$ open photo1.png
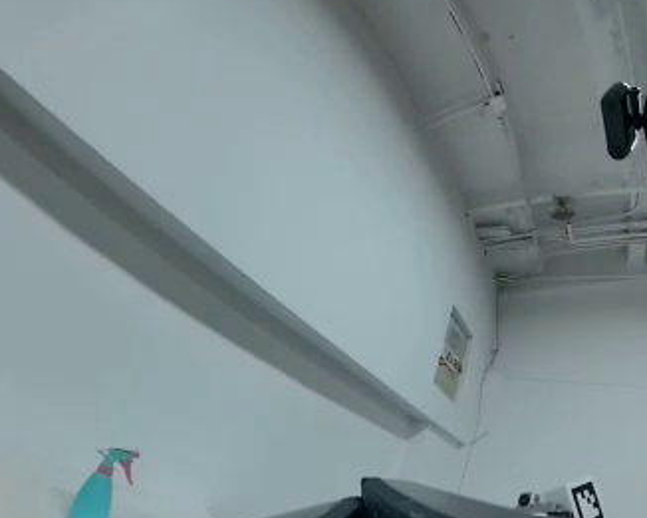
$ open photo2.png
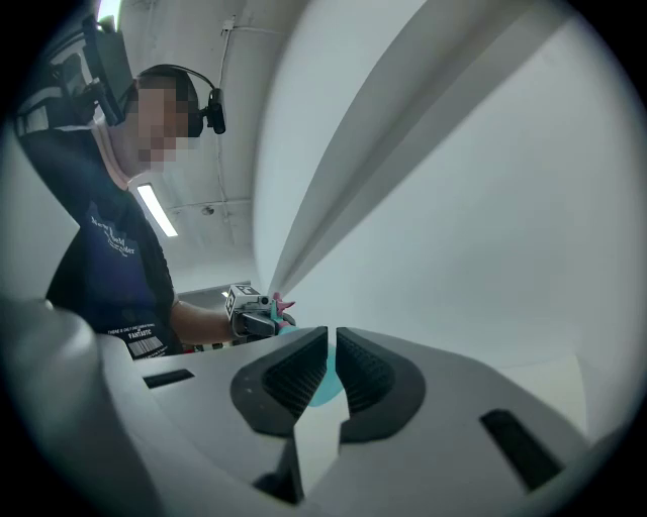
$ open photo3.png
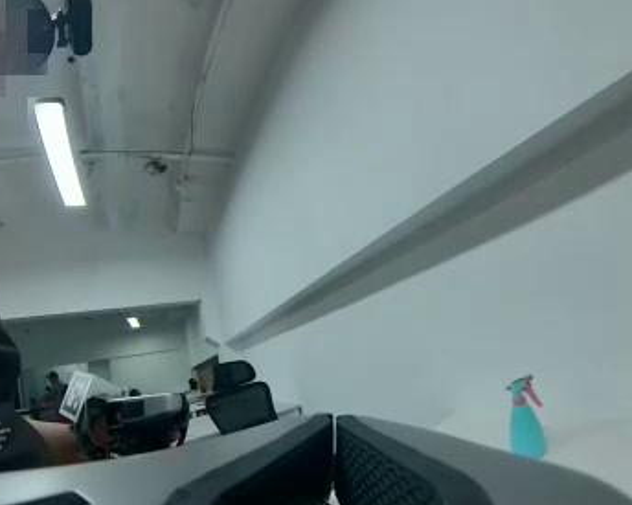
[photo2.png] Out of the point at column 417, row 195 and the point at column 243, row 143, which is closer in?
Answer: Pretty sure it's the point at column 417, row 195.
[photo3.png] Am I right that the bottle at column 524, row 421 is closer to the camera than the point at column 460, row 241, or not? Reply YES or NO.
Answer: YES
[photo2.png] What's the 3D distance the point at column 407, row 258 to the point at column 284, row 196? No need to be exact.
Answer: I'd say 0.6 m.
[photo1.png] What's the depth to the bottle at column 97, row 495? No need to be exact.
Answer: 0.4 m from the camera.
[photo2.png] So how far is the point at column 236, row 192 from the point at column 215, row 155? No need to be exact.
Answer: Around 0.7 m, point to point.
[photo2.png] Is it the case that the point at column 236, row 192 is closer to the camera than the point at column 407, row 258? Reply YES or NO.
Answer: NO
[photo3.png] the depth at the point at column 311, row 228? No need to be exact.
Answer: It's about 1.4 m away.
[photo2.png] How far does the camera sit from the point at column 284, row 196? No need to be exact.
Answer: Approximately 0.7 m.
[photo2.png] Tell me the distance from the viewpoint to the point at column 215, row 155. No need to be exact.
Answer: Somewhere near 1.6 m.
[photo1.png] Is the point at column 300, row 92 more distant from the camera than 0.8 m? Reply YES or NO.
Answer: YES
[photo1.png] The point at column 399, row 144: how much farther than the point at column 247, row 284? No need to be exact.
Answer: Something like 0.7 m.
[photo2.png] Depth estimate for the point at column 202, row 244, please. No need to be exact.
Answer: I'd estimate 3.1 m.
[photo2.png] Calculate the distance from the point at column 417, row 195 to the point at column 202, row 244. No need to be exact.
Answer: Just about 4.2 m.
